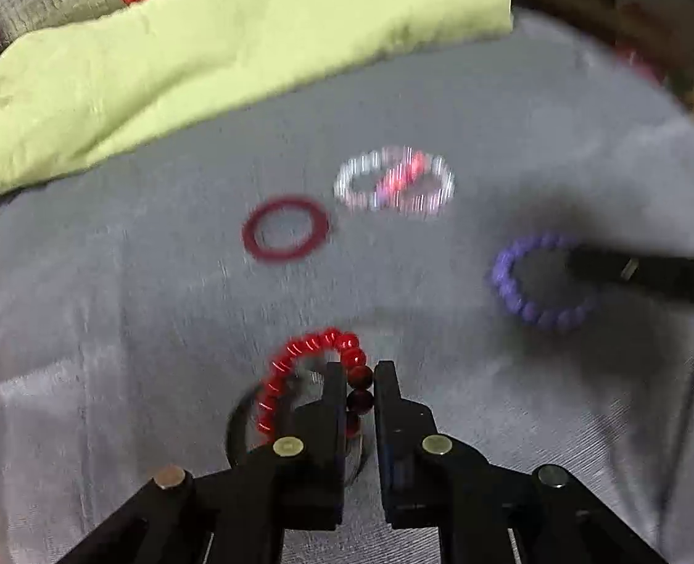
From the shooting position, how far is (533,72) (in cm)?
31.7

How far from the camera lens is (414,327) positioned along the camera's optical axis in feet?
0.595

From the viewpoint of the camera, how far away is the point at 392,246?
0.685 ft

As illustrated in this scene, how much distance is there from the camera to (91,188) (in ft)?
0.930

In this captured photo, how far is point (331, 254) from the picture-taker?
210mm

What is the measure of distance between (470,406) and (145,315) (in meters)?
0.185

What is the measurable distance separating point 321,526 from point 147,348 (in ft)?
0.538

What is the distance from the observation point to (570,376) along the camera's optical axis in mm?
157

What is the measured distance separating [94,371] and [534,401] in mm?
240

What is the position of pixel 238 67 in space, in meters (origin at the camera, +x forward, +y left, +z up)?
(0.310, 0.105, 0.204)

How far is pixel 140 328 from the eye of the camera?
0.199m

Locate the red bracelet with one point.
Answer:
(305, 377)

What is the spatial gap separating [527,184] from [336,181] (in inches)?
5.06

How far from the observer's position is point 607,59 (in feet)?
1.130

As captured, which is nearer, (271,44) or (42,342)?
(42,342)

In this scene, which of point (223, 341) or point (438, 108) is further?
point (438, 108)

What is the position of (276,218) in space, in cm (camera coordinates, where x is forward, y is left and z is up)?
(22.9, 4.4, 3.9)
